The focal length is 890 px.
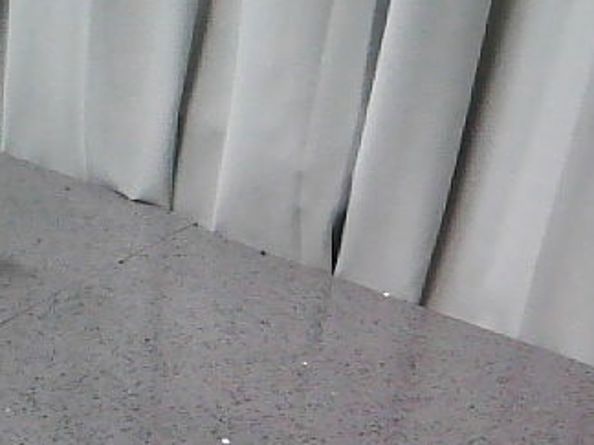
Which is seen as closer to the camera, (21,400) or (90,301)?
(21,400)

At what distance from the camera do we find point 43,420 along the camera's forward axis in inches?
20.51

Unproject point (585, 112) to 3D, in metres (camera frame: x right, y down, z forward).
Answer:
(0.208, -0.080, 0.635)

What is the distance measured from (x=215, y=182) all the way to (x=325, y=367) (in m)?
0.243

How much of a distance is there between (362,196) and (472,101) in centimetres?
11.6

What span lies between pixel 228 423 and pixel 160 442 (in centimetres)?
4.4

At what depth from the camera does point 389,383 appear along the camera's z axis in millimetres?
617

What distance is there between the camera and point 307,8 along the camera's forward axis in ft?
2.281

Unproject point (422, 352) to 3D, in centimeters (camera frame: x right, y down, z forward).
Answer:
(9.4, 9.8, 66.7)

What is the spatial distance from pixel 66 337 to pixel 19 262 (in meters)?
0.110

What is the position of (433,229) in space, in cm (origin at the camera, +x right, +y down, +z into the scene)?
(11.1, 0.6, 72.8)

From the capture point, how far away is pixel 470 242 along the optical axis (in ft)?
2.387

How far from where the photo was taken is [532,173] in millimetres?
678

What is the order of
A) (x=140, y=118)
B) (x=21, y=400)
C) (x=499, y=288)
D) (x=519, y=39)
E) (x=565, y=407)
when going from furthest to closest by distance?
(x=140, y=118) → (x=499, y=288) → (x=519, y=39) → (x=565, y=407) → (x=21, y=400)

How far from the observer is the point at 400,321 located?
2.324 feet

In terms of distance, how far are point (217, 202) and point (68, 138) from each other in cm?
15.7

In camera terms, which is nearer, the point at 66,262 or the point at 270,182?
the point at 66,262

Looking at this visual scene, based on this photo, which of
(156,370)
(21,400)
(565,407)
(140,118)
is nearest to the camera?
(21,400)

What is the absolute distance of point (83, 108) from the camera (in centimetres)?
82.3

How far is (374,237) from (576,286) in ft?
0.553

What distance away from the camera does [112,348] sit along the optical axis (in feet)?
1.977

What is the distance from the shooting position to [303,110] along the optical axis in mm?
719

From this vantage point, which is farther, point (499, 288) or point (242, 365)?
point (499, 288)
